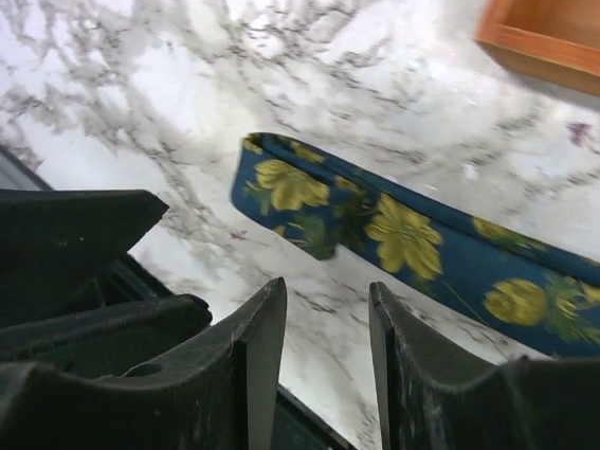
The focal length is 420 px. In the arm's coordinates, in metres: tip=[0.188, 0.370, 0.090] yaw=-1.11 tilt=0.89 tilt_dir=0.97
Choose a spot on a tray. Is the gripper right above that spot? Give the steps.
Tray: pixel (596, 37)
Going straight down, the gripper lands at: (396, 263)
Gap right in the image: about 0.079 m
Gap up in the image: about 0.092 m
Image right, in the arm's axes = (cos(yaw), sin(yaw)) = (cos(-1.11), sin(-1.11)) = (0.445, -0.896)
Image up, in the arm's axes = (-sin(yaw), cos(yaw)) = (0.896, 0.445)
Move = gap right * image right + gap up * image up = 0.079 * (0.445, -0.896) + 0.092 * (0.896, 0.445) = (0.118, -0.030) m
Target = tip + move = (0.188, 0.370) + (0.118, -0.030) = (0.306, 0.340) m
Length of the move = sqrt(0.118^2 + (-0.030)^2) = 0.122 m
Lined up (within 0.02 m)? 0.122 >= 0.02, so no
